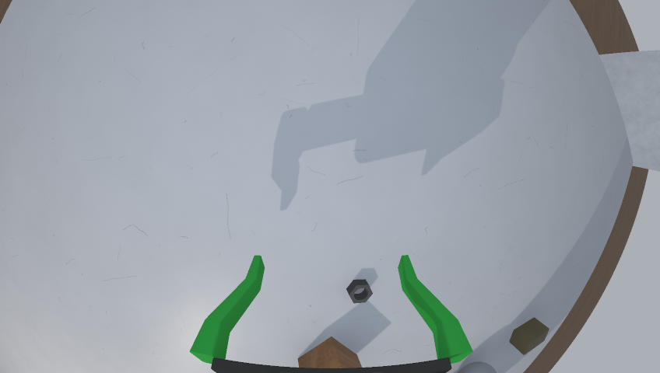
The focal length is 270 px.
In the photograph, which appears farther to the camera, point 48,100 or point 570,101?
point 570,101

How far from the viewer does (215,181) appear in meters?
0.155

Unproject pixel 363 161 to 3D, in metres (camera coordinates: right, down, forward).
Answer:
(0.021, -0.016, 0.171)

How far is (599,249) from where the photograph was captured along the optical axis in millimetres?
286

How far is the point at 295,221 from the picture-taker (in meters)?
0.170

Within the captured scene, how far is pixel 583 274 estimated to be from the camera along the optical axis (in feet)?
0.931

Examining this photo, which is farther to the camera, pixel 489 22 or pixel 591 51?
pixel 591 51

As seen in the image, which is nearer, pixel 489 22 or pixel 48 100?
pixel 48 100

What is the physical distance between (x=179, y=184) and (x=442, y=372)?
17.7 cm

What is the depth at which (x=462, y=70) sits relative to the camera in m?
0.172

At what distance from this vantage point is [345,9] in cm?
14.8

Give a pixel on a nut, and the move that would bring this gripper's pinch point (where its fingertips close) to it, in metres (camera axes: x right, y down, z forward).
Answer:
[361, 295], offset (0.023, 0.039, 0.045)

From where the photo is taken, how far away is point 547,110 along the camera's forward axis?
0.648ft

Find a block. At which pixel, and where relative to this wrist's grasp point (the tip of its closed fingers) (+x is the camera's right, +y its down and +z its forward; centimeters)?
(528,336), offset (25.3, 14.9, 9.3)

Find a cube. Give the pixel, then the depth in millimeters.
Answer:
(329, 356), 176 millimeters

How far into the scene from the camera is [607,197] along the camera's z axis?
26.2cm

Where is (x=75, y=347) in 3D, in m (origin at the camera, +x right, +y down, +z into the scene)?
(-0.271, 0.172, 0.151)

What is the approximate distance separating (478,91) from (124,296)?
324 millimetres

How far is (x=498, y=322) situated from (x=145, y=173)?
37.4 centimetres

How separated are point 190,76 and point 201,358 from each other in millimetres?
156
